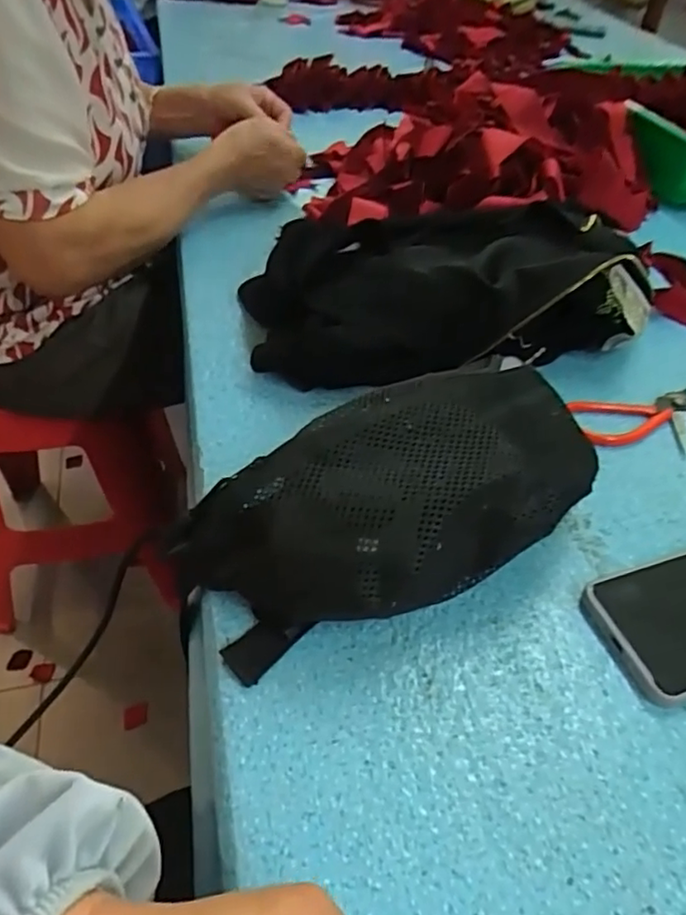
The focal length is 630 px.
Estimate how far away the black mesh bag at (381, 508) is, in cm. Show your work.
Edges: (179, 624), (577, 422)
Real size ≈ 25.9 cm
Size in the image = √((577 - 179)² + (624 - 422)²) = 446 px
Distance = focal length × real size / size in the image = 630 × 25.9 / 446 = 36.6 cm
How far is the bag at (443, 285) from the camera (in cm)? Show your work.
Edges: (242, 306), (649, 277)
Real size ≈ 34.9 cm
Size in the image = √((649 - 242)² + (306 - 277)²) = 408 px
Distance = focal length × real size / size in the image = 630 × 34.9 / 408 = 53.9 cm
